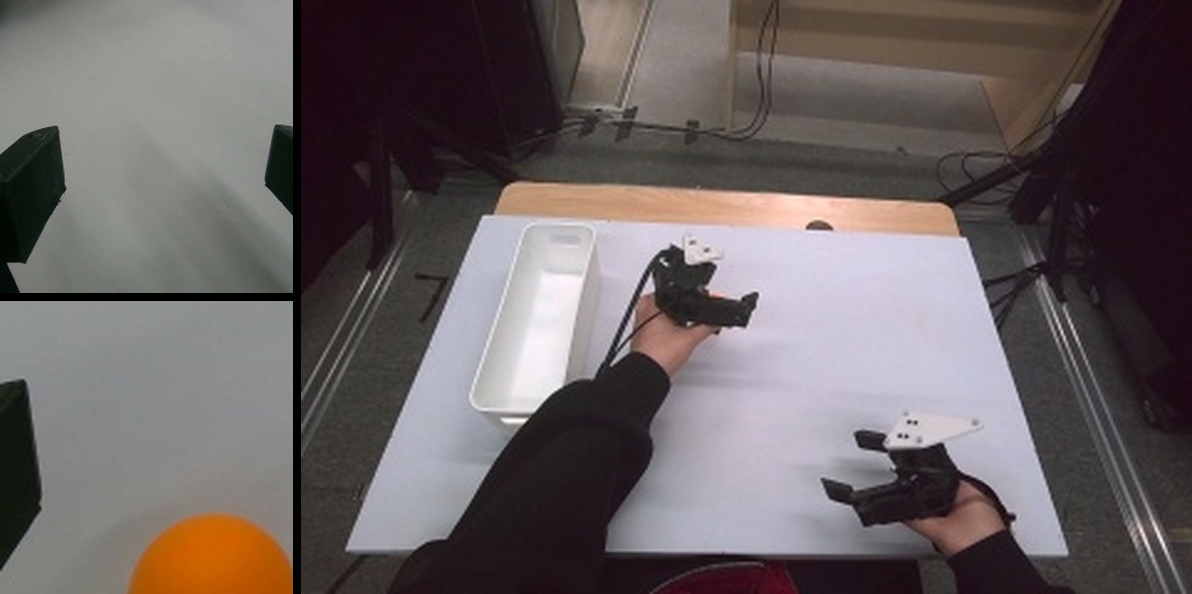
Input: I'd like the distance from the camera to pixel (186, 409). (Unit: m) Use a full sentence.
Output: The image puts pixel (186, 409) at a depth of 0.185 m.
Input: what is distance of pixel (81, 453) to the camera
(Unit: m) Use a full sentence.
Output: Pixel (81, 453) is at a depth of 0.179 m.
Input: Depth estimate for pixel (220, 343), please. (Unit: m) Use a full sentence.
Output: Along the camera's viewing axis, pixel (220, 343) is 0.199 m out.
